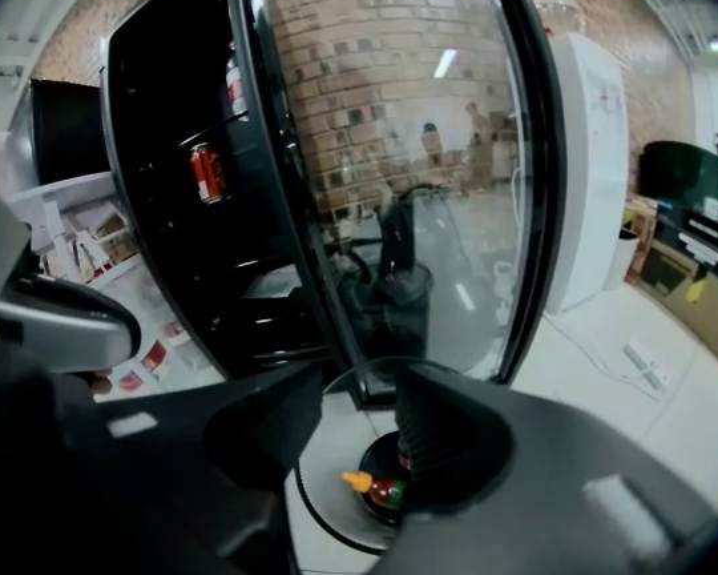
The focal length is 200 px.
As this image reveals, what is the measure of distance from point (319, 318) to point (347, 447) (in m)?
0.35

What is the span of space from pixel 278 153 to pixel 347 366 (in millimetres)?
351

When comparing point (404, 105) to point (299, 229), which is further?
point (404, 105)

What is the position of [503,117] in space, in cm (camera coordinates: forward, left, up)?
(49.6, -53.5, 61.0)

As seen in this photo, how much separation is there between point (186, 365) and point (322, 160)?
0.91 metres

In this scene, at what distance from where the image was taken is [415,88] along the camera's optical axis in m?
0.46

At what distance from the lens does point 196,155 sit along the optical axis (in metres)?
0.27

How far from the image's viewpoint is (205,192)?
11.80 inches

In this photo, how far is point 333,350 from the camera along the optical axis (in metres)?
0.34

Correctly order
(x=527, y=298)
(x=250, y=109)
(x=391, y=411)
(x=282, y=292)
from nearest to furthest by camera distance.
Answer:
1. (x=250, y=109)
2. (x=527, y=298)
3. (x=391, y=411)
4. (x=282, y=292)

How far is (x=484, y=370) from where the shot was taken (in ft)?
1.35

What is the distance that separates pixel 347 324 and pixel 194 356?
2.394 ft

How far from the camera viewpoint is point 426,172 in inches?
23.82

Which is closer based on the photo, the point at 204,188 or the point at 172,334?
the point at 204,188

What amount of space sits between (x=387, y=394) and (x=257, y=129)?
20.87 inches

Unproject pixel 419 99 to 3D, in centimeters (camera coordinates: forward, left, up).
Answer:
(47.8, -19.9, 60.1)

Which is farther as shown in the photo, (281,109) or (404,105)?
(404,105)

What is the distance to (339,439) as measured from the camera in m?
0.42

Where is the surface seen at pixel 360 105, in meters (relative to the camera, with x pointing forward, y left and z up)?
(0.486, -0.008, 0.562)

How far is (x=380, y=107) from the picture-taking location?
19.33 inches

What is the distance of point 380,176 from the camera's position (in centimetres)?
60.8

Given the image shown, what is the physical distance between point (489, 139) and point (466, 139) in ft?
0.34

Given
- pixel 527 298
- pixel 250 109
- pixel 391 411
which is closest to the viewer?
pixel 250 109
